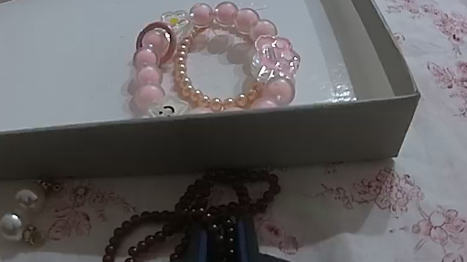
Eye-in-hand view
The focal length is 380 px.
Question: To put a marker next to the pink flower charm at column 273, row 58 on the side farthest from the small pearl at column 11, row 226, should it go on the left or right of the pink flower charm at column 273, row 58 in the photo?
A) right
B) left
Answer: A) right

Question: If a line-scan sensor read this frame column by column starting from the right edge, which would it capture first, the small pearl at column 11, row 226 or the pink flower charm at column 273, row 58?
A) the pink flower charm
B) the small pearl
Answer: A) the pink flower charm

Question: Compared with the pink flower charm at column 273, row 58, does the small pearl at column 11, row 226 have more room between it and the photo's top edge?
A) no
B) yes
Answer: B) yes

